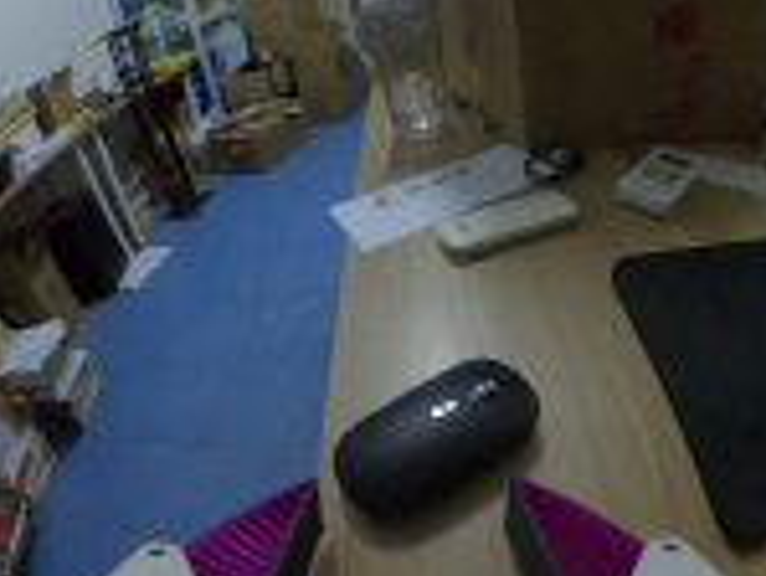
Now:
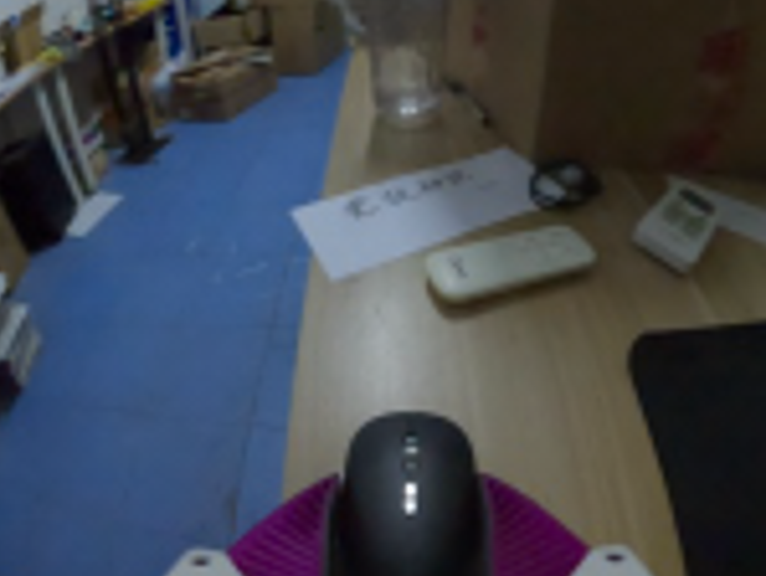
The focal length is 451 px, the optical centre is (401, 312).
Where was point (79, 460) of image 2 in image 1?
[144, 489]
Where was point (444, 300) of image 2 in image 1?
[453, 252]
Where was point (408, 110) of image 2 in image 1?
[420, 125]
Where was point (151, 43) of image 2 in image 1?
[183, 102]
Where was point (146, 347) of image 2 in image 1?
[207, 382]
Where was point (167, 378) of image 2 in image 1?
[228, 408]
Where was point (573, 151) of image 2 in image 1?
[561, 137]
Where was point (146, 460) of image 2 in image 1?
[211, 484]
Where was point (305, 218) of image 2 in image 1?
[340, 213]
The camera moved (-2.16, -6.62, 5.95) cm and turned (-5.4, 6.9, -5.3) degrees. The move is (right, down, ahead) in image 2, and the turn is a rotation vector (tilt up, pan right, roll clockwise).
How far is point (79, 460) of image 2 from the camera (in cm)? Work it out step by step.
In image 1: (144, 489)
Lens distortion: too large to triangulate
Estimated depth ≈ 90.1 cm
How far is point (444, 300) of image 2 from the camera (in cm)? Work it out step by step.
In image 1: (453, 252)
Lens distortion: small
Corrected for the turn = (453, 252) rotated by (5.4, -6.9, 5.3) degrees = (406, 211)
Disparity in y = 211 - 300 = -89 px
Pixels from centre = 211 - 312 = -101 px
Depth = (focal length * move down - pixels from centre * move ahead) / disparity = (451 * (-6.62) - (-101) * 5.95) / (-89) = (-2985.62 - (-600.95)) / (-89) = -2384.67 / (-89) = 26.8 cm
